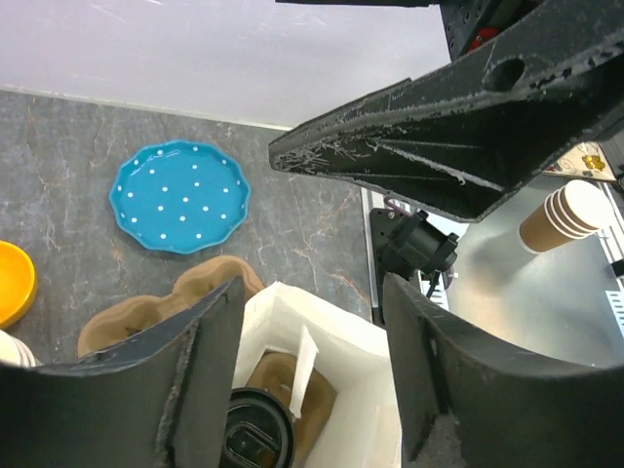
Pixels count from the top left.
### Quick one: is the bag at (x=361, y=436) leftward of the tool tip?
no

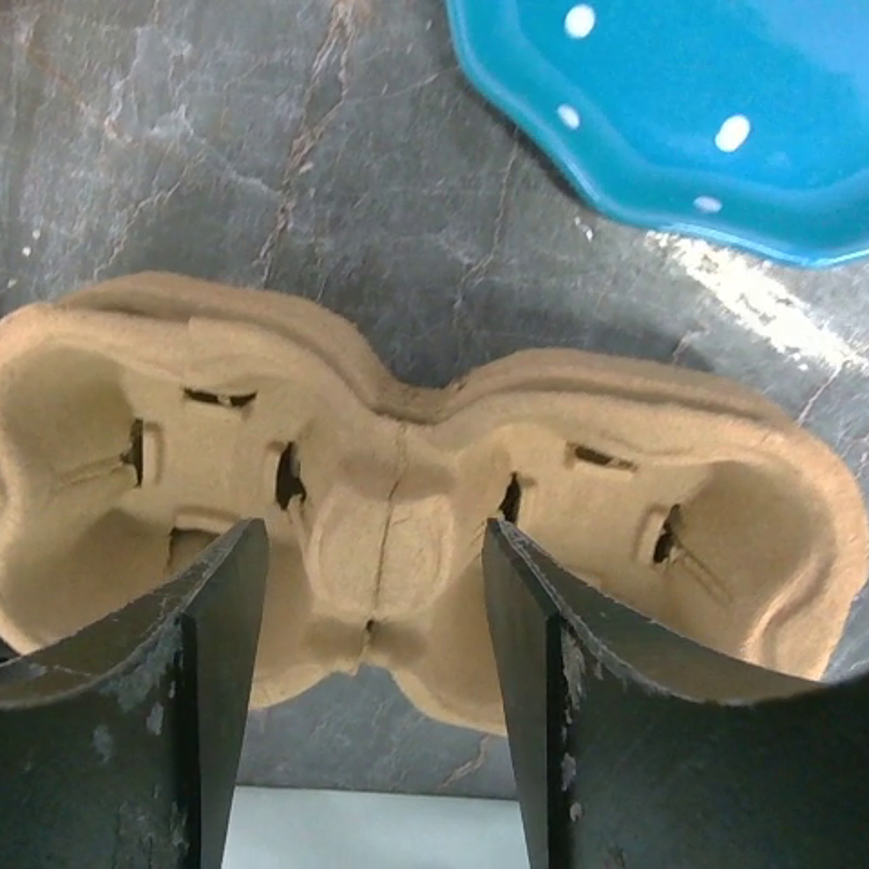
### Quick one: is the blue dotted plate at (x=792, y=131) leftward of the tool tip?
no

